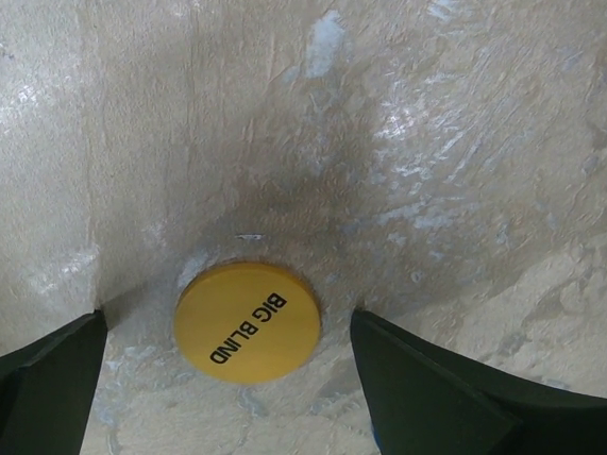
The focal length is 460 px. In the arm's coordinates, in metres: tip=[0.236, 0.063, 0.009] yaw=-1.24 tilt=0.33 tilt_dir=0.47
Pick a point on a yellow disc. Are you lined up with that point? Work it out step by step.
Yellow disc: pixel (248, 321)
Spot straight below the gripper: (228, 318)
Gap right in the image ≈ 0.007 m
Gap up in the image ≈ -0.001 m
Image right, in the arm's axes = (cos(yaw), sin(yaw)) = (cos(-1.24), sin(-1.24)) = (0.325, -0.946)
Image up, in the arm's axes = (-sin(yaw), cos(yaw)) = (0.946, 0.325)
Move = gap right × image right + gap up × image up = 0.007 × (0.325, -0.946) + (-0.001) × (0.946, 0.325) = (0.001, -0.007) m
New position = tip + move = (0.236, 0.063) + (0.001, -0.007) = (0.237, 0.056) m
Distance to move = √(0.001² + (-0.007)²) = 0.007 m
Lined up (within 0.02 m)? 0.007 < 0.02, so yes
